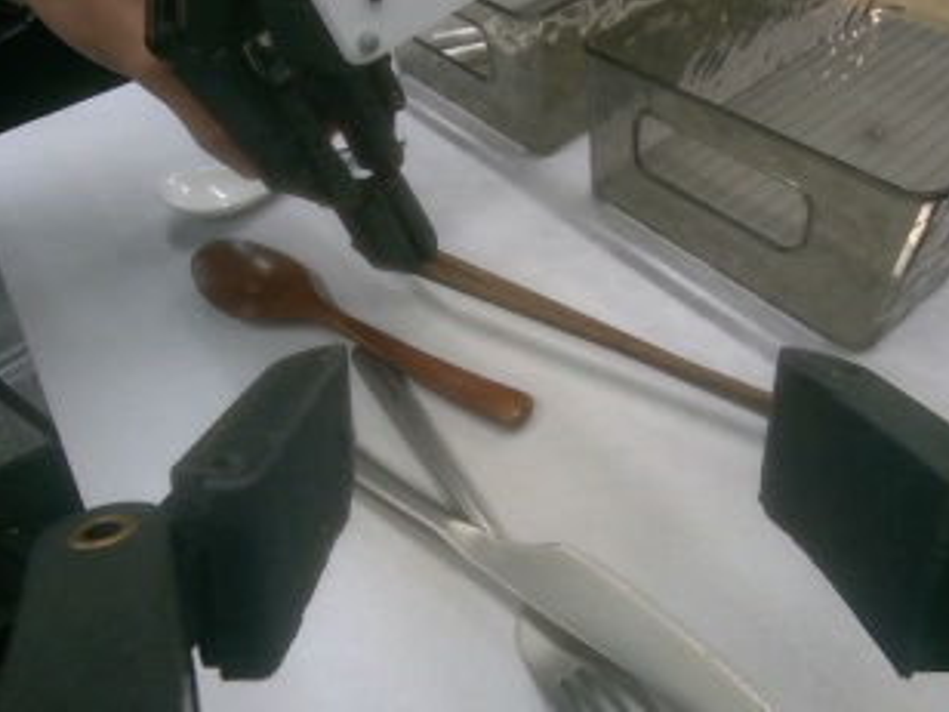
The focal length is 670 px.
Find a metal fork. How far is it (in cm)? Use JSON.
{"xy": [556, 658], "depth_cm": 19.7}
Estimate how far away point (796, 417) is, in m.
0.09
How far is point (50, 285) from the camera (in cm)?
34.1
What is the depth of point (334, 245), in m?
0.33
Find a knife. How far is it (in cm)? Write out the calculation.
Pixel: (559, 584)
Endpoints: (540, 609), (576, 556)
Size in the image = sqrt((576 - 540)^2 + (609 - 556)^2) = 64 px
Physical size ≈ 1.9 cm
Depth = focal length * physical size / size in the image = 670 * 1.9 / 64 = 19.9 cm
